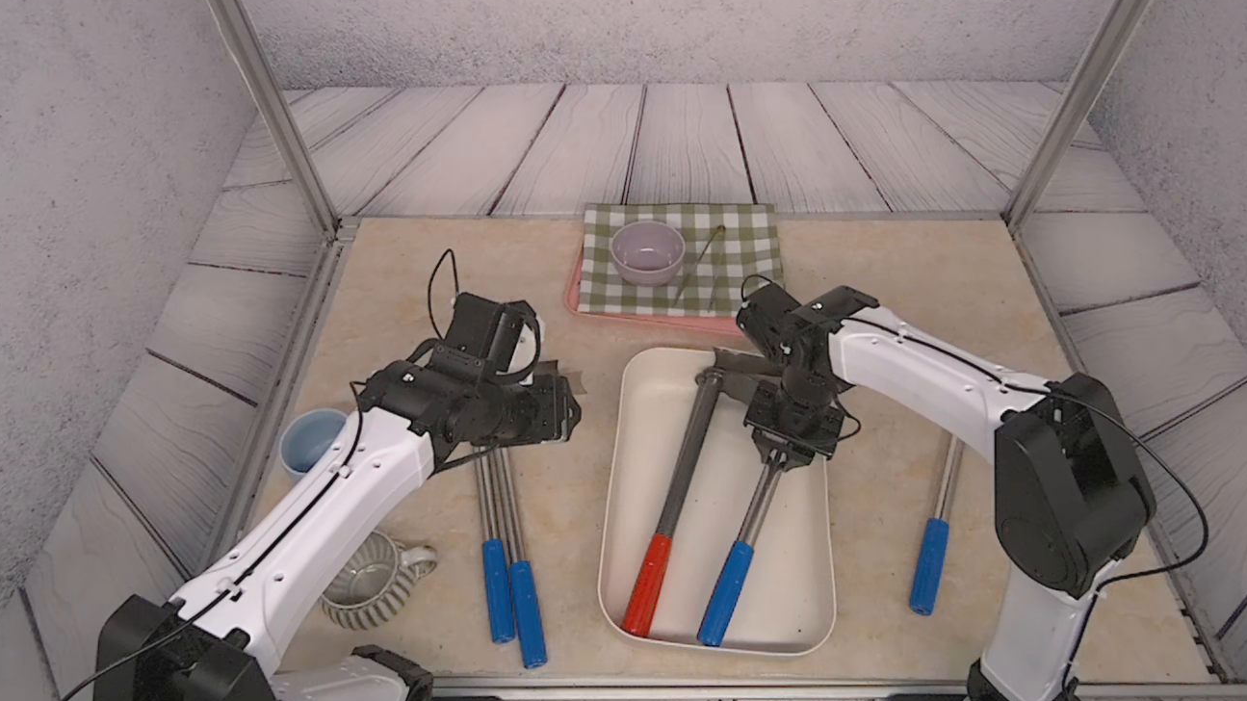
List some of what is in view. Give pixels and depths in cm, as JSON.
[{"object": "grey ribbed ceramic cup", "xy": [371, 596], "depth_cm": 77.0}, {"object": "small purple bowl", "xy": [637, 248], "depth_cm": 114.0}, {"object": "metal tongs on cloth", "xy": [718, 234], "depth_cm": 118.8}, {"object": "green checkered cloth", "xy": [714, 236], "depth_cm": 118.8}]
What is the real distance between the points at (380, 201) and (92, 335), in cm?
56.7
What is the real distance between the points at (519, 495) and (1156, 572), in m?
0.658
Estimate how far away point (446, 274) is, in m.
1.162
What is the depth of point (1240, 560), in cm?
82.2
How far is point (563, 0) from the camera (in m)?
0.987
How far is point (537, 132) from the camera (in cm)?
114.7
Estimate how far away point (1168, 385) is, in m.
0.934
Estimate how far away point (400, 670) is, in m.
0.656
